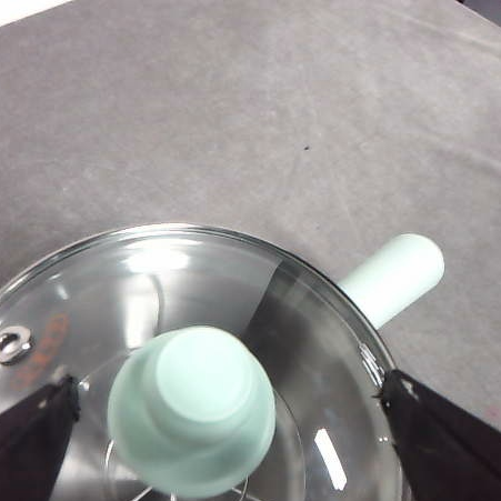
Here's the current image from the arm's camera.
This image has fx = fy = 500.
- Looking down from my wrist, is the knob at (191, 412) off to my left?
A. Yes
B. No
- A.
